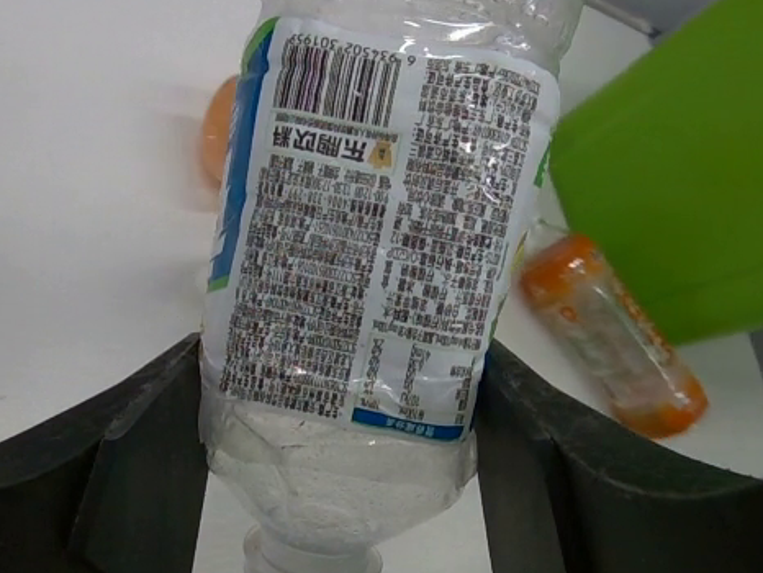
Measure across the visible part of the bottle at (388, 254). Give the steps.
Physical span ≈ 5.4 cm
Opposite edges: (216, 222), (509, 277)
Apparent span = √((509 - 216)² + (277 - 222)²) = 298 px
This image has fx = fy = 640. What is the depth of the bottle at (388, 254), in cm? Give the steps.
Distance = focal length × physical span / apparent span = 640 × 5.4 / 298 = 11.6 cm
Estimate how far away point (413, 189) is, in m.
0.11
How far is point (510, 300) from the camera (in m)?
0.51
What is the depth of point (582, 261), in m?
0.48
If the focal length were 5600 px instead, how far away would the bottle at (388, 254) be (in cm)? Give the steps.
Distance = focal length × physical span / apparent span = 5600 × 5.4 / 298 = 101.5 cm
